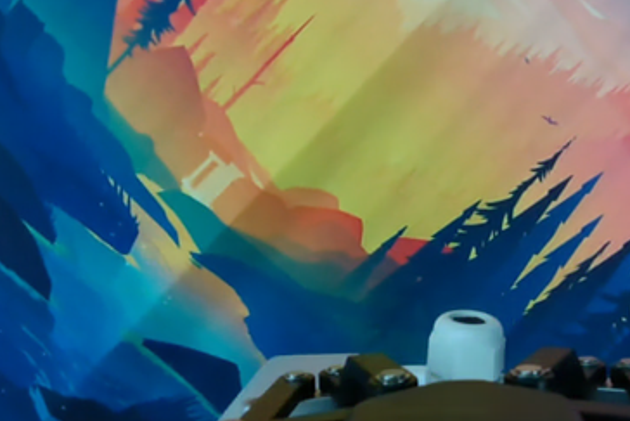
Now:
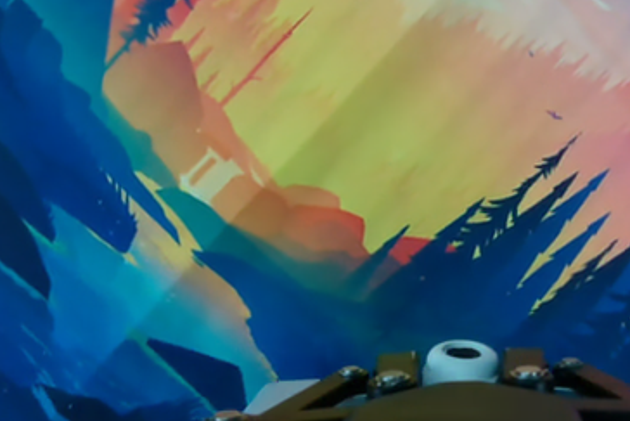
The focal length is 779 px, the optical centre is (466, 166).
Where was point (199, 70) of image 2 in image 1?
[202, 74]
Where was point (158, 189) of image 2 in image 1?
[160, 192]
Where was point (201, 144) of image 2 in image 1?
[203, 148]
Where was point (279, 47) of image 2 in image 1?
[280, 53]
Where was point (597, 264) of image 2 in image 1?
[590, 265]
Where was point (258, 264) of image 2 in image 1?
[258, 265]
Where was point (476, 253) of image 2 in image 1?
[472, 254]
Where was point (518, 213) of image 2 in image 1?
[513, 216]
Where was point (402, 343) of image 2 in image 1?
[399, 343]
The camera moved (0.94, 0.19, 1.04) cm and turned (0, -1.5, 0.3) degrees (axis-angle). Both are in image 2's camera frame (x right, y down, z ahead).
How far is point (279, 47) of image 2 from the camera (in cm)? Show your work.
Match in image 1: (280, 53)
Lens distortion: small
Corrected for the turn = (280, 53) rotated by (0, 1.5, -0.3) degrees = (301, 55)
Disparity in x = 301 - 279 = 22 px
Pixels from centre = 301 - 466 = -165 px
Depth = (focal length · move right - pixels from centre · move ahead) / disparity = (779 · 0.94 - (-165) · 1.04) / 22 = (732.26 - (-171.6)) / 22 = 903.86 / 22 = 41.1 cm
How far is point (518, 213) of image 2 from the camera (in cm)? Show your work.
Match in image 1: (513, 216)
Lens distortion: small
Corrected for the turn = (513, 216) rotated by (0, 1.5, -0.3) degrees = (534, 216)
Disparity in x = 534 - 518 = 16 px
Pixels from centre = 534 - 466 = 68 px
Depth = (focal length · move right - pixels from centre · move ahead) / disparity = (779 · 0.94 - 68 · 1.04) / 16 = (732.26 - 70.72) / 16 = 661.54 / 16 = 41.3 cm
